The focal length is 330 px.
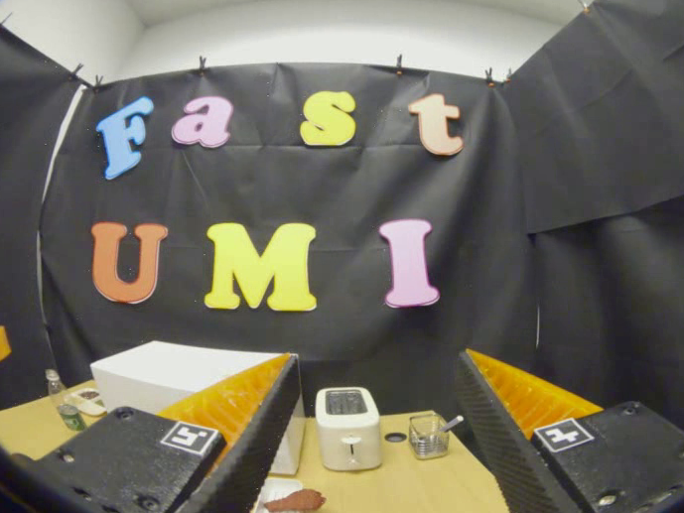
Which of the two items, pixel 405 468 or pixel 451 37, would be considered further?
pixel 451 37

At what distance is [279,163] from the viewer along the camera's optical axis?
3.293 feet

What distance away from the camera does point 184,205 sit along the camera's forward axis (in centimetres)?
97.3

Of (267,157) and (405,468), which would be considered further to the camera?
(267,157)

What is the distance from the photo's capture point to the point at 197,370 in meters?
0.601

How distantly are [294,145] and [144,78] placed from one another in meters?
0.816

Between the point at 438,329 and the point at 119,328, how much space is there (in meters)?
1.068

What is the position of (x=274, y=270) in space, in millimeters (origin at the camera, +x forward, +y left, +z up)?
(969, 209, -51)

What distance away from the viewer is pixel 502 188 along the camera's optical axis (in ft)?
3.227

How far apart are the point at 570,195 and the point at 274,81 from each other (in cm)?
113.6

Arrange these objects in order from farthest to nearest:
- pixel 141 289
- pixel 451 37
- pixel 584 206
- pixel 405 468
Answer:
pixel 451 37, pixel 141 289, pixel 584 206, pixel 405 468

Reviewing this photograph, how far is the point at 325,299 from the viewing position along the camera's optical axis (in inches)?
37.68

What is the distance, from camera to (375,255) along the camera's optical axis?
0.973 metres

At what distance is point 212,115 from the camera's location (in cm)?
100.3

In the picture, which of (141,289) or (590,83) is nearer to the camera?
(590,83)

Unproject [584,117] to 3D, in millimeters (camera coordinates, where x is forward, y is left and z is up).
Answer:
(645, -708, 450)

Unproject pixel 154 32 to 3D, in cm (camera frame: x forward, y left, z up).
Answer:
(131.2, 131.5, 163.6)

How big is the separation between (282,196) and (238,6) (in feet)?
5.482

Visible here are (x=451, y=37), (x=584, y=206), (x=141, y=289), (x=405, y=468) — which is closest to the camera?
(x=405, y=468)

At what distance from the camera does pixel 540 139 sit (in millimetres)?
860

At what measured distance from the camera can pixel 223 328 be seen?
93.4cm

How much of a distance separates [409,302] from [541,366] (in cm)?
51.3

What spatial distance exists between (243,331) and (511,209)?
0.991 metres
